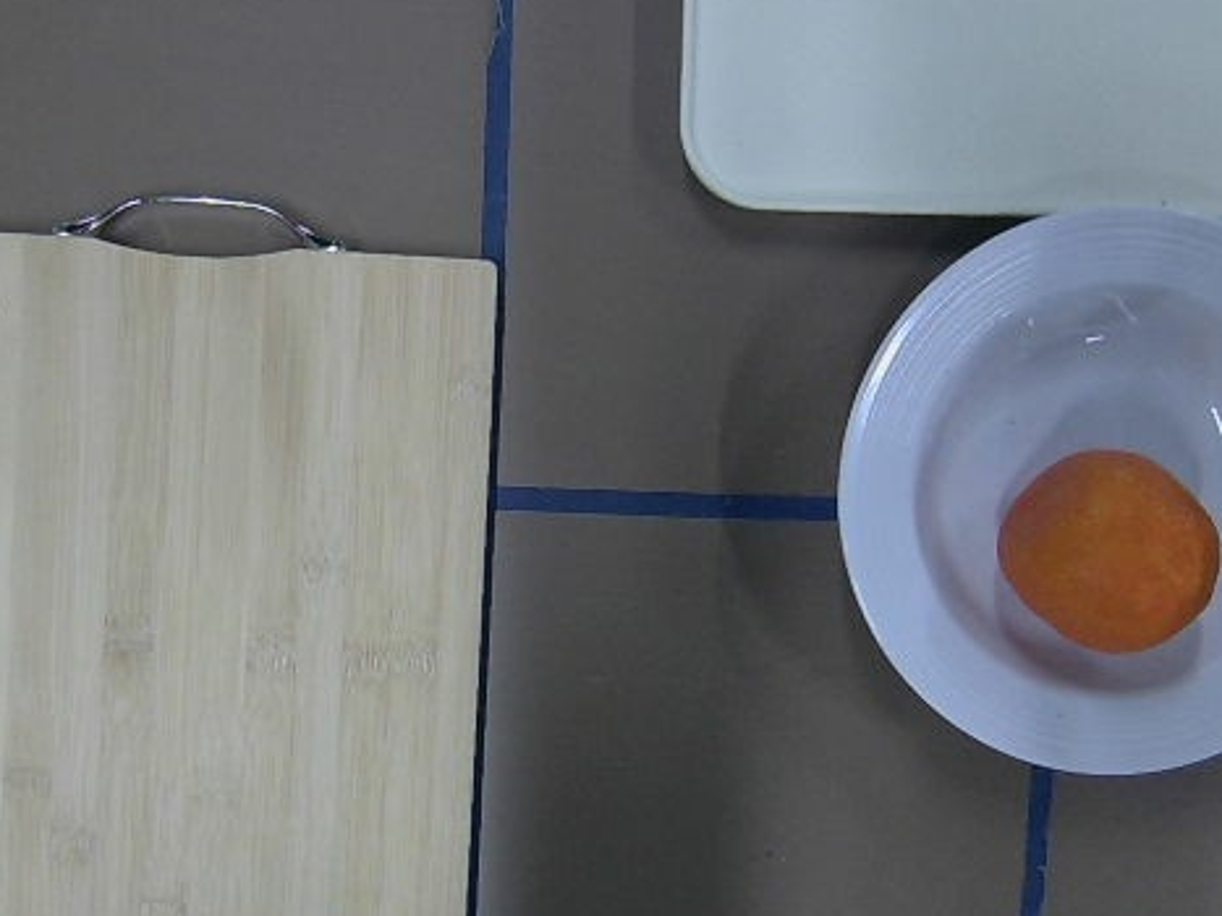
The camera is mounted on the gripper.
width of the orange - 3.0 in
